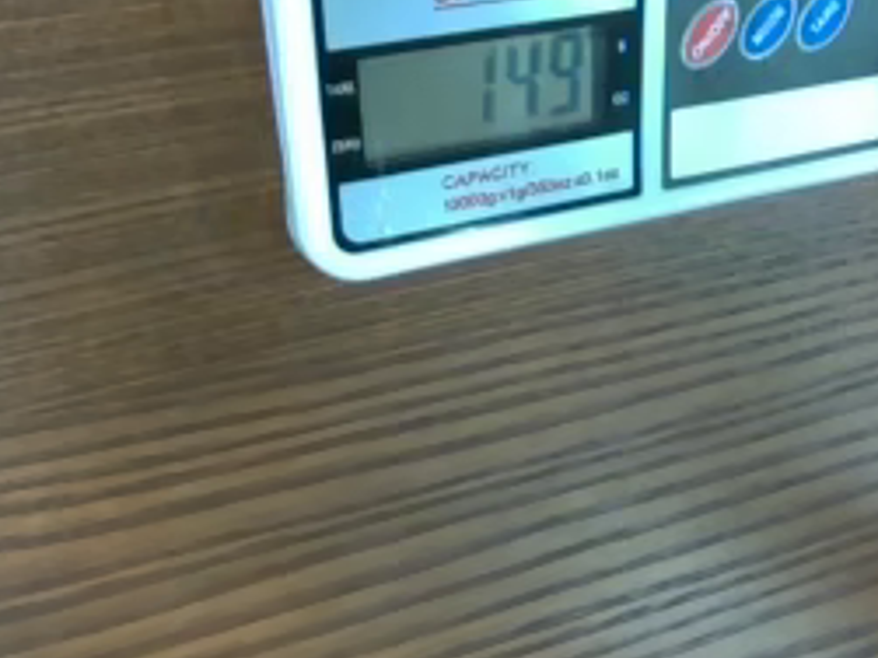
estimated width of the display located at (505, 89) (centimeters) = 1.8
